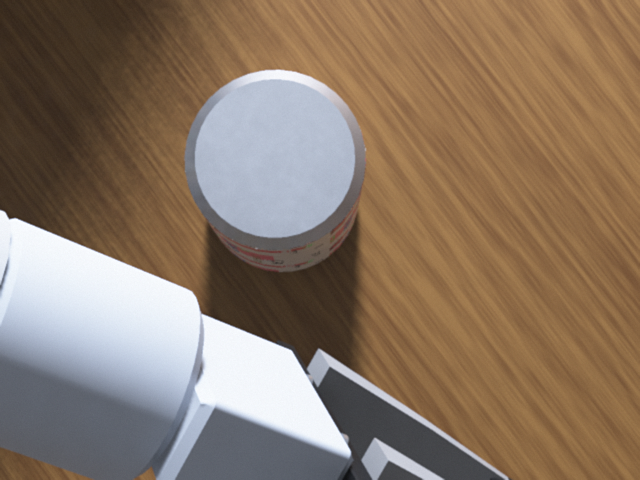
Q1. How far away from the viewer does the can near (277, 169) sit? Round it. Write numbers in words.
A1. fifty-seven centimetres

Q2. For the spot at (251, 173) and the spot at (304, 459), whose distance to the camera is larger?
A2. the spot at (251, 173)

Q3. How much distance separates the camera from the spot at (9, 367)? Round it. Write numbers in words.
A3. thirty-five centimetres

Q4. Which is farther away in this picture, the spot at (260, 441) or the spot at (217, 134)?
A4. the spot at (217, 134)

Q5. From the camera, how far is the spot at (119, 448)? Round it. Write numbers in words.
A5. thirty-seven centimetres

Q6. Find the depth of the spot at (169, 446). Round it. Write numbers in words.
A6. thirty-eight centimetres

